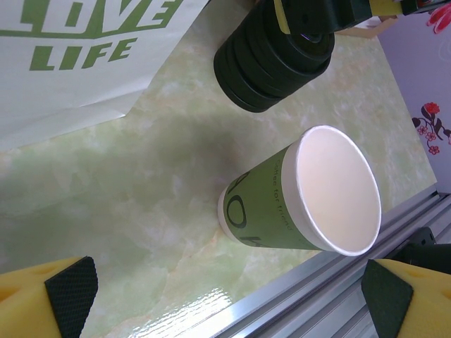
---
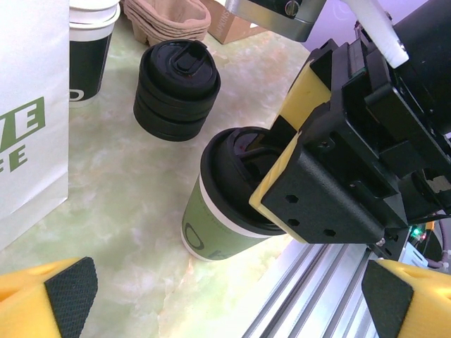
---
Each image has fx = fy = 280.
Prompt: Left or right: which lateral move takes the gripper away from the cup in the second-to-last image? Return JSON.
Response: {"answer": "left"}

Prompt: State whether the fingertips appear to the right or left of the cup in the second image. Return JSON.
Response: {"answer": "right"}

